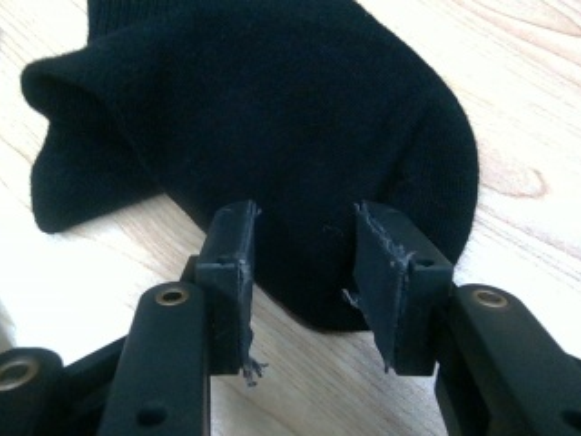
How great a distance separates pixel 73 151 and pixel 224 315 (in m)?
0.060

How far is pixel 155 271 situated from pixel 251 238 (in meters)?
0.042

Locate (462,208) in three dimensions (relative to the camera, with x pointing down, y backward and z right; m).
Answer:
(-0.003, -0.103, 0.043)

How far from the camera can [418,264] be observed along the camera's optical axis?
0.237ft

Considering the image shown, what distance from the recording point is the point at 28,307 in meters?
0.105

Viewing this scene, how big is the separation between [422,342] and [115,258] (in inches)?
3.32

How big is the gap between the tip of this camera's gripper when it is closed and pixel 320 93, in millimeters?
43

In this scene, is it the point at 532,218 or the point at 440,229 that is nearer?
the point at 440,229

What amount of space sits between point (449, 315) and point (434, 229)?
3.3 cm

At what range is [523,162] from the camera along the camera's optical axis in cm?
12.9

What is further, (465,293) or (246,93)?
(246,93)

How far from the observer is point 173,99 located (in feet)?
0.348

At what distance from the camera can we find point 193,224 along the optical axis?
109mm

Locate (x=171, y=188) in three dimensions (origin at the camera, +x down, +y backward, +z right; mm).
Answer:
(-8, -103, -32)

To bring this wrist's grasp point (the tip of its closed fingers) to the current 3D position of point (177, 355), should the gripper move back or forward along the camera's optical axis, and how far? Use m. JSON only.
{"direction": "back", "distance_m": 0.057}

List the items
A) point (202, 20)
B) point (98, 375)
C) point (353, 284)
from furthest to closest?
point (202, 20)
point (353, 284)
point (98, 375)

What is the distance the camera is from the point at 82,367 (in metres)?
0.059

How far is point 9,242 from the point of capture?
0.111 m

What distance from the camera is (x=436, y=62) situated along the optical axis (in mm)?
140

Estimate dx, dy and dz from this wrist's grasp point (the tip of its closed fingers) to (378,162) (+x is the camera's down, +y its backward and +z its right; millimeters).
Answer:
(-21, 8, 21)

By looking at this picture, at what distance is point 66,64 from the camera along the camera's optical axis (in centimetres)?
9.3

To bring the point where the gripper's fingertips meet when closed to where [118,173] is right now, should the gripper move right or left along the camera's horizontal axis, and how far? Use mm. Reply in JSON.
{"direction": "left", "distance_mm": 47}

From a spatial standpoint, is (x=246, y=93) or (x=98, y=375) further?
(x=246, y=93)

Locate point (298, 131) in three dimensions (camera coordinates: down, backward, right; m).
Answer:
(-0.024, -0.110, 0.002)

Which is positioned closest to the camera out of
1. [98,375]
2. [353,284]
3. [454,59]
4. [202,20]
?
[98,375]
